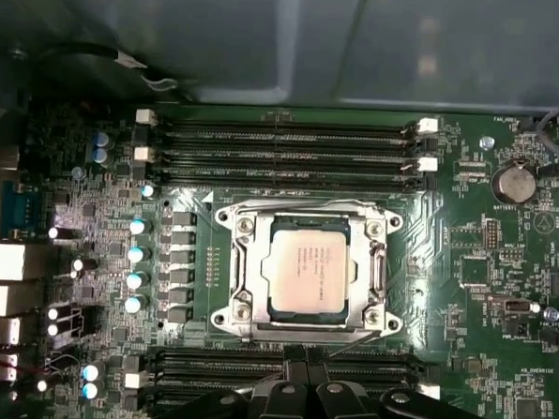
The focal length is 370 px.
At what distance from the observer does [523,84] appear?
0.581 feet

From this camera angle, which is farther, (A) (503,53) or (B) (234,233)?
(B) (234,233)

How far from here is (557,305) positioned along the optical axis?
0.654 feet

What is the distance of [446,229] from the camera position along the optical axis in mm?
204

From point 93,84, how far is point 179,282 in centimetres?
11.0

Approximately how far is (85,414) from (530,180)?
27.3 centimetres

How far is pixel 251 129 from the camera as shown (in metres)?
0.20

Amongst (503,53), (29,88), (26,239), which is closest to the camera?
(503,53)

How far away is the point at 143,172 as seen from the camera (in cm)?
18.7

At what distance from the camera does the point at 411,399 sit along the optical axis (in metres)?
0.10

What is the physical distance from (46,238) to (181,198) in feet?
0.25

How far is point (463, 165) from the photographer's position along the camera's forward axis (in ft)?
0.68

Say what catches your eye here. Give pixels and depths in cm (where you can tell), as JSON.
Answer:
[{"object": "thin lever wire", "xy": [353, 345]}, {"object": "cpu cover", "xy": [249, 270], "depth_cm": 19.6}]

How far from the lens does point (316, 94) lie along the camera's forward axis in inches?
7.72

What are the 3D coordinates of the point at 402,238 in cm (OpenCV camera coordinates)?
(6.8, 1.6, 20.3)

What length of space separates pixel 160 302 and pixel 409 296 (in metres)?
0.14

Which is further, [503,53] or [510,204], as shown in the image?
[510,204]

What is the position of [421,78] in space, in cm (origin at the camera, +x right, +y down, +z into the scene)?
(6.7, -6.2, 17.4)
